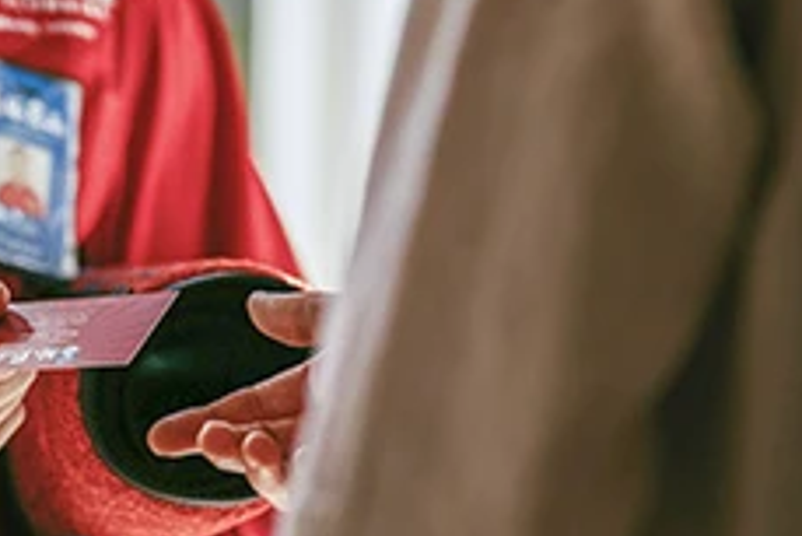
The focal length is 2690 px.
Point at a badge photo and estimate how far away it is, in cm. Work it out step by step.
Location: (19, 169)
Opposite edges: (8, 64), (26, 271)
Size in pixels = sqrt((26 - 8)**2 + (271 - 64)**2) = 208 px
Actual size ~ 9.2 cm
Distance = focal length * actual size / size in pixels = 2690 * 9.2 / 208 = 119.0 cm
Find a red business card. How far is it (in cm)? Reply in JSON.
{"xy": [61, 334], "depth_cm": 94.7}
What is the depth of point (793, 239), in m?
0.707
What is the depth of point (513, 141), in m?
0.719
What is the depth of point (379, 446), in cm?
73.1
